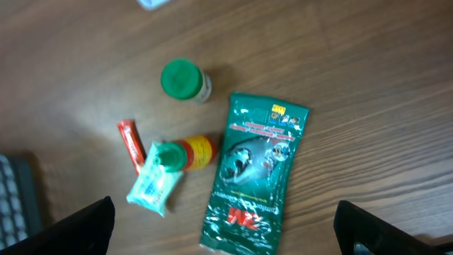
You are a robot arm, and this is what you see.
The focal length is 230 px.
(1) Along the image's horizontal, which way should someone push the packet @ x=266, y=120 to move it toward the green-lidded jar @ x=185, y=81, left or right?
Solution: Left
(2) If a right-to-left scan line sweeps across the photo, does it pass the gripper after or before the green-lidded jar?
Solution: Before
(3) Taking the top-left corner as the origin, which would have the maximum y pixel coordinate, the green-lidded jar or the packet @ x=266, y=120?
Solution: The packet
